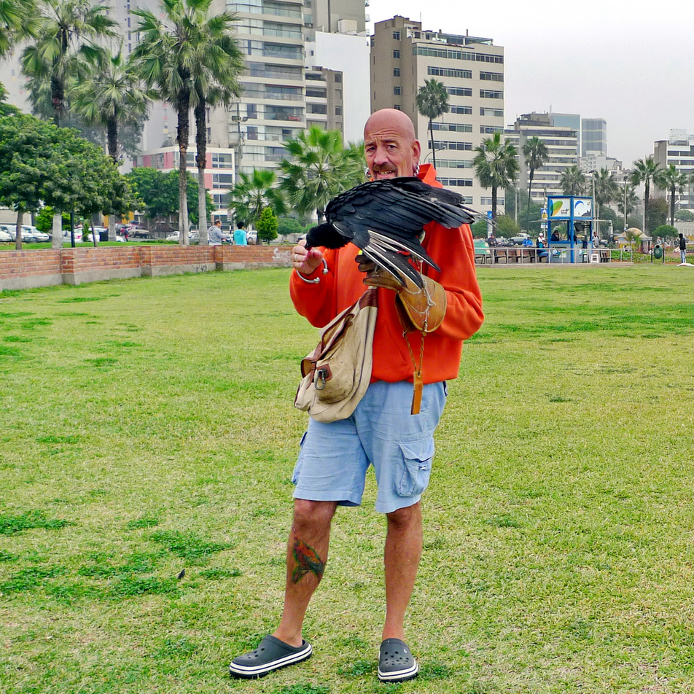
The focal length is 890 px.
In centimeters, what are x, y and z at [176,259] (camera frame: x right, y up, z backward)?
(-531, 270, -2769)

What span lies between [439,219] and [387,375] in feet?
1.78

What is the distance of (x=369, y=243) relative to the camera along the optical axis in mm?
2679

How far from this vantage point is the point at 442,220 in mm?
2664

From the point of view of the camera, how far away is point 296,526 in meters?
2.99

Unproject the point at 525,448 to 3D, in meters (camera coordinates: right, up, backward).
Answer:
(1.22, -0.70, -6.07)

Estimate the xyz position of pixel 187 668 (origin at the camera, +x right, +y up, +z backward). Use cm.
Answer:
(-54, -109, -300)

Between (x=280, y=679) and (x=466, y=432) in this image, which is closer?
(x=280, y=679)

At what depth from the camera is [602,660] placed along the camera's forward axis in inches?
119

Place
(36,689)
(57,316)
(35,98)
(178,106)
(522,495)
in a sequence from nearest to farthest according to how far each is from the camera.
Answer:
(36,689) → (522,495) → (57,316) → (178,106) → (35,98)

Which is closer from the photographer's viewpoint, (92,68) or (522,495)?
(522,495)

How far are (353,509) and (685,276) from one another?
26.9 m

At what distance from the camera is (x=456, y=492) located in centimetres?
507

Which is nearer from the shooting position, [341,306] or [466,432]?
[341,306]

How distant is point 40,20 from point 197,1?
7179 millimetres

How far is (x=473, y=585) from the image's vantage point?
12.2 feet

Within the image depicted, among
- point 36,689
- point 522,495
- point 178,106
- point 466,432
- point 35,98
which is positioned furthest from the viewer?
point 35,98

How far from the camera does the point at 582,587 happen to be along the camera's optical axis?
12.1 feet

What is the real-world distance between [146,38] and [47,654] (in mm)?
37141

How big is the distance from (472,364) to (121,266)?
1722cm

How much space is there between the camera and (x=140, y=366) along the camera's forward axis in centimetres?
961

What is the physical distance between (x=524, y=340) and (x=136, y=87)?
39.7 m

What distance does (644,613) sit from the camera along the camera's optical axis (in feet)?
11.2
